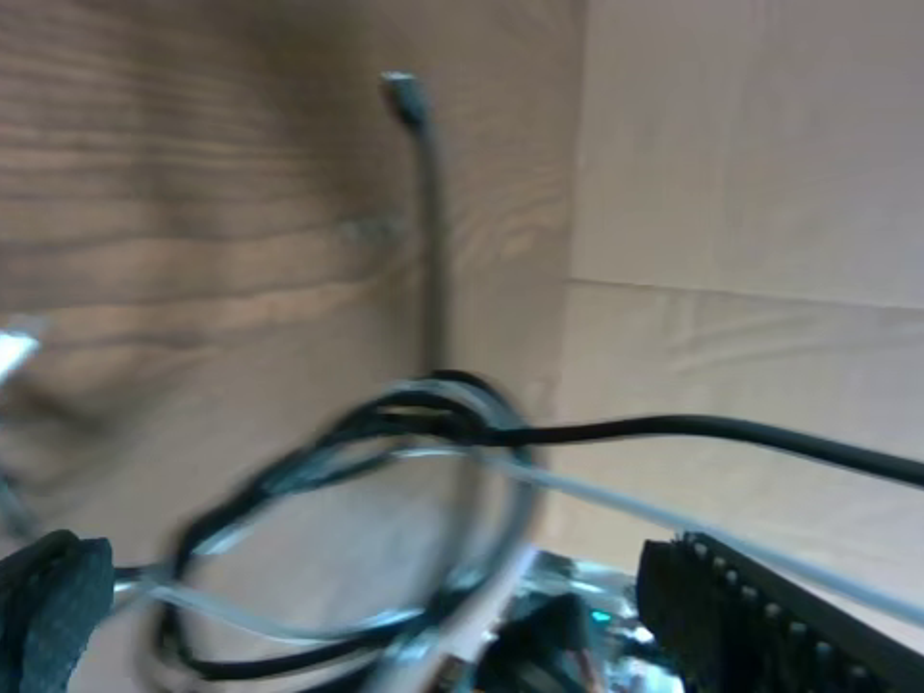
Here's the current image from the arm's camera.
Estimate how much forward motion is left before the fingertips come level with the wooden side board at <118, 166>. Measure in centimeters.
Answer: 15.4 cm
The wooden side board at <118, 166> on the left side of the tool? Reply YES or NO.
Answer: YES
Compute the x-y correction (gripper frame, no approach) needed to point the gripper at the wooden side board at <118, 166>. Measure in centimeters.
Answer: left 9.2 cm and up 3.3 cm
